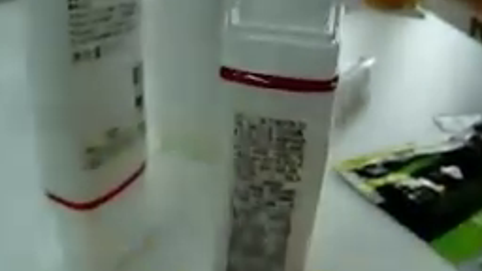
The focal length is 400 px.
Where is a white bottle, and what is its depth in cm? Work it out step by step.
Location: (279, 72)
Opposite edges: (224, 100), (333, 111)
Size in the image = √((333 − 224)² + (111 − 100)²) = 110 px
Physical size ≈ 2.5 cm
Depth = focal length × physical size ÷ size in the image = 400 × 2.5 ÷ 110 = 9.1 cm
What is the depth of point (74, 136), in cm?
10.9
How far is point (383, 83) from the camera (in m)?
0.386
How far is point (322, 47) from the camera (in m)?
0.085
